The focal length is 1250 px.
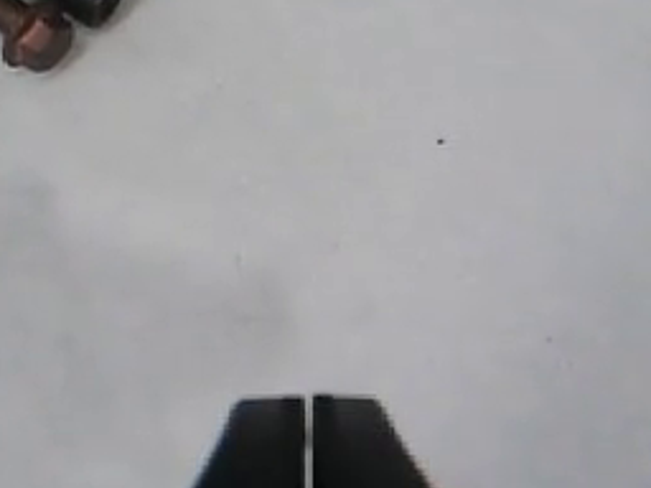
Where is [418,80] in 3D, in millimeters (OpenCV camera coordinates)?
(25, -45, 339)

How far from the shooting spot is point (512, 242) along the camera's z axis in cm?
33.1

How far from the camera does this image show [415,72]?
1.114ft

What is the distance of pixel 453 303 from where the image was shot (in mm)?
324

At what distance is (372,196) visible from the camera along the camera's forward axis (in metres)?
0.328

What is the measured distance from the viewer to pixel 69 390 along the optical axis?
11.84 inches

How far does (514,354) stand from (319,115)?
0.080m

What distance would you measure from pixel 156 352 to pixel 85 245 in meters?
0.032

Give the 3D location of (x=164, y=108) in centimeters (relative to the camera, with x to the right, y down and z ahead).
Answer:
(-4.2, -3.5, 32.4)

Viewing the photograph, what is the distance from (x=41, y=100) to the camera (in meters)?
0.318

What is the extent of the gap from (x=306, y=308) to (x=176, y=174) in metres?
0.048

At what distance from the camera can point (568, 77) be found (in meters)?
0.347

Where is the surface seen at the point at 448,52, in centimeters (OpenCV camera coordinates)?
(3.4, -5.3, 34.3)

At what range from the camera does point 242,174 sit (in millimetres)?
323

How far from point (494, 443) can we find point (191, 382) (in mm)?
76

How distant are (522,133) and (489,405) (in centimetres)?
7.5

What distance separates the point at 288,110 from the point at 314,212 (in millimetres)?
29

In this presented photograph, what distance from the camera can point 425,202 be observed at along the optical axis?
0.330m
